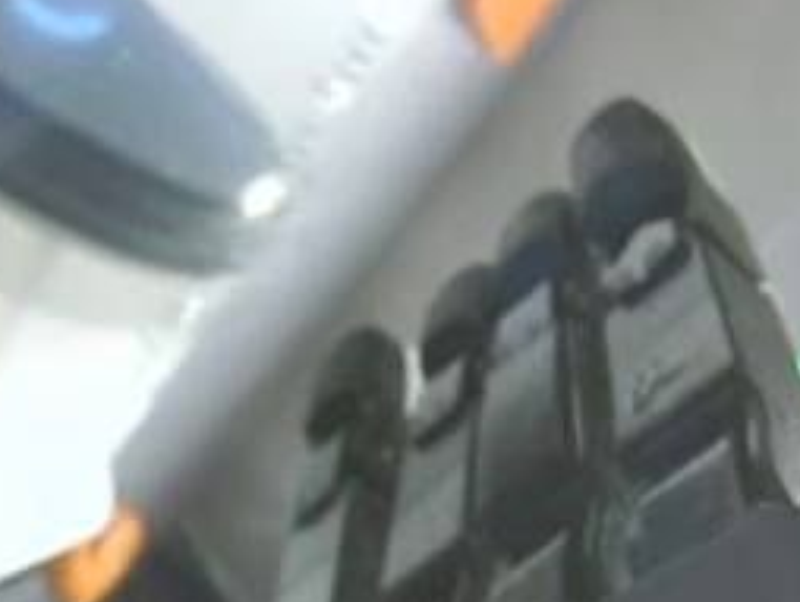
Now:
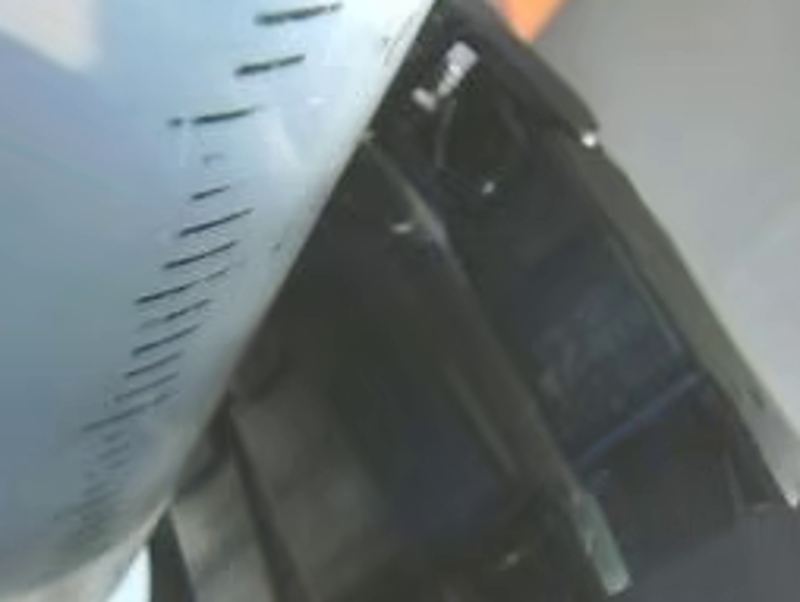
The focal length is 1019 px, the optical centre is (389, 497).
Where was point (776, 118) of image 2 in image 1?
[744, 144]
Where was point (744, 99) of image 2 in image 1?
[714, 127]
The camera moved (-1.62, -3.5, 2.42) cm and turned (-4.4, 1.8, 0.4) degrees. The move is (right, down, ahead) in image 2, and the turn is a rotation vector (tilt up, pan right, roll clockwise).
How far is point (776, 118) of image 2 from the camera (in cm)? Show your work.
In image 1: (744, 144)
Lens distortion: small
Corrected for the turn = (744, 144) rotated by (4.4, -1.8, -0.4) degrees = (716, 56)
Shift in y = 56 - 118 = -62 px
Pixels from centre = 56 - 497 = -441 px
Depth = (focal length × move down - pixels from centre × move ahead) / shift = (1019 × (-3.5) - (-441) × 2.42) / (-62) = (-3566.5 - (-1067.22)) / (-62) = -2499.28 / (-62) = 40.3 cm
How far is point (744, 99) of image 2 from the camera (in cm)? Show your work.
In image 1: (714, 127)
Lens distortion: small
Corrected for the turn = (714, 127) rotated by (4.4, -1.8, -0.4) degrees = (686, 38)
Shift in y = 38 - 99 = -61 px
Pixels from centre = 38 - 497 = -459 px
Depth = (focal length × move down - pixels from centre × move ahead) / shift = (1019 × (-3.5) - (-459) × 2.42) / (-61) = (-3566.5 - (-1110.78)) / (-61) = -2455.72 / (-61) = 40.3 cm
